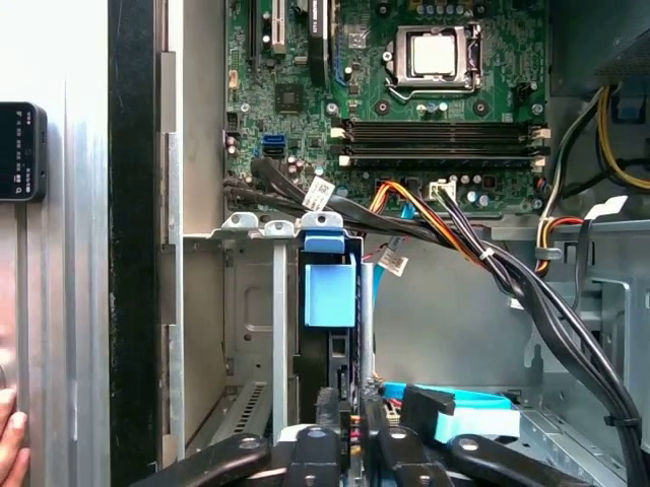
Input: Depth ordering question: the cage near (x=243, y=304) in front of the disk near (x=331, y=294) relative to the camera? True or false?
Output: False
Input: Work out how far pixel (x=542, y=178) is from the camera's viewpoint. Roughly is fine. Use a full sentence.
Output: Pixel (x=542, y=178) sits 30 cm from the camera.
Input: closer to camera: pixel (x=607, y=327) or pixel (x=502, y=459)? Use a full sentence.
Output: In this photo, of pixel (x=607, y=327) and pixel (x=502, y=459), the one closer to the camera is pixel (x=502, y=459).
Input: Which of these is closer to the viewer: pixel (x=172, y=64) or pixel (x=629, y=400)? Use a full sentence.
Output: Pixel (x=172, y=64) and pixel (x=629, y=400) differ in depth, and the closer of them is pixel (x=172, y=64).
Input: Let me know the depth of pixel (x=67, y=194). Roughly is fine. Use a full sentence.
Output: The camera is separated from pixel (x=67, y=194) by 33 cm.
Input: I'm wondering how far the disk near (x=331, y=294) is from the cage near (x=243, y=304). Roughly is fine. Use a full sentence.
Output: The vector from the cage near (x=243, y=304) to the disk near (x=331, y=294) has a length of 17 cm.
Input: Estimate the real-world distance between pixel (x=502, y=459) and pixel (x=629, y=400). Roughly is fine. Use a full sentence.
Output: A string stretched from pixel (x=502, y=459) to pixel (x=629, y=400) would measure 14 cm.
Input: Say the depth of pixel (x=216, y=253). Roughly is fine. Use a full sentence.
Output: Pixel (x=216, y=253) appears at a camera distance of 30 cm.
